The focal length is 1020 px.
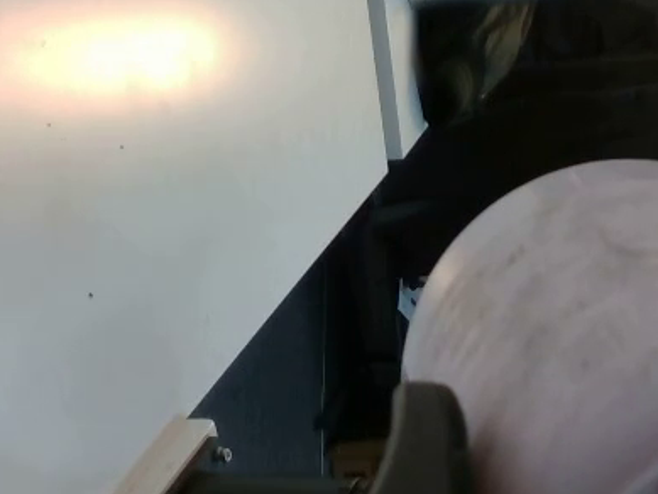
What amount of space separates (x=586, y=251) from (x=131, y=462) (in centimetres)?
40.5

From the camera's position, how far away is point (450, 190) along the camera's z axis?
1.830 metres

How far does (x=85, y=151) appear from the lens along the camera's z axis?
0.456m

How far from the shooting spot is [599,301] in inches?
4.40

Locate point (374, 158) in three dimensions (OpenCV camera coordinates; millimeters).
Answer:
(43, -84, 959)

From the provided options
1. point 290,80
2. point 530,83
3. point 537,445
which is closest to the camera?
point 537,445

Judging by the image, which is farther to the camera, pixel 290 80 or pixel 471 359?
pixel 290 80

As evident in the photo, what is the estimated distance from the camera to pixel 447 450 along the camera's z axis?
10.0 centimetres

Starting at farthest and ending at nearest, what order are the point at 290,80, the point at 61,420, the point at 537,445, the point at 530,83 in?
the point at 530,83 > the point at 290,80 > the point at 61,420 > the point at 537,445

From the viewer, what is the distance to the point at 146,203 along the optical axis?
0.511 m

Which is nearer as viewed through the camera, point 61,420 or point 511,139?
point 61,420

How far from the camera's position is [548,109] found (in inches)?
66.43

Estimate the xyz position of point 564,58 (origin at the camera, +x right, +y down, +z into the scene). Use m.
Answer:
(0.392, -0.316, 1.707)

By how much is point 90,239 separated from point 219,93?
0.176m

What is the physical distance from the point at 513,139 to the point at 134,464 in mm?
1326

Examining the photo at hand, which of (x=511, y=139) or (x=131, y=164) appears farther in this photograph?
(x=511, y=139)

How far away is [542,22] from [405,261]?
518 mm

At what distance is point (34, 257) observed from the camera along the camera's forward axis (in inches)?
16.41

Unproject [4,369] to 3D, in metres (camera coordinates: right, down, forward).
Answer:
(-0.124, 0.047, 0.397)

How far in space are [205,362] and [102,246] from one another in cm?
13.2

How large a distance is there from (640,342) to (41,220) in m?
0.354

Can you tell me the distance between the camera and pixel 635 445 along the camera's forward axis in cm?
9.3

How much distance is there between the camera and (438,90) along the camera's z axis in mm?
1047
